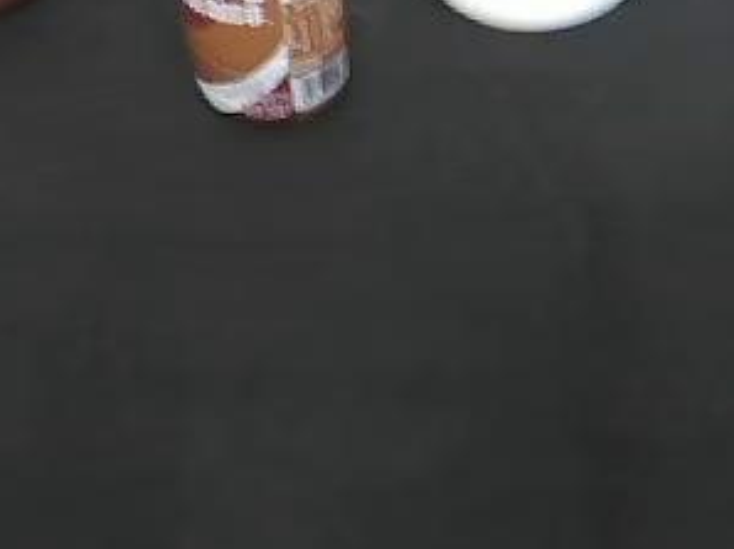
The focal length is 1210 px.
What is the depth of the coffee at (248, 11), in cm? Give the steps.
True size ≈ 4.4 cm
Edges: (184, 17), (341, 4)
Size in pixels = √((341 − 184)² + (17 − 4)²) = 158 px
Distance = focal length × true size / size in pixels = 1210 × 4.4 / 158 = 33.7 cm
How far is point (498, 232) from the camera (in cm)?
34.2
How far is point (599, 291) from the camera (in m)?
0.327
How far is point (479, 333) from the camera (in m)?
0.318
